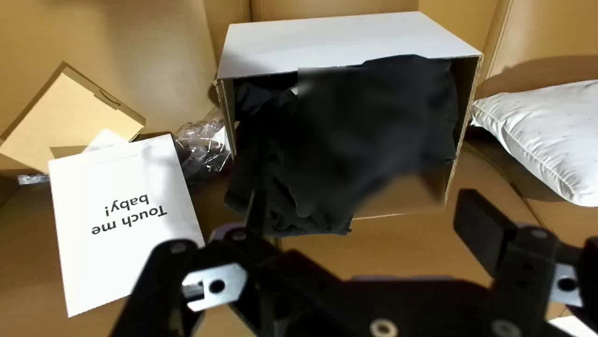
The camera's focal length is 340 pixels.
The clothes at pixel <383, 112> is at a depth of 447 mm.
In this image, the depth of the box at pixel <345, 44> is roughly 554 mm.
Comparing how far the spot at <466, 102> and the spot at <194, 250> are from the camera, the nearer is the spot at <194, 250>.
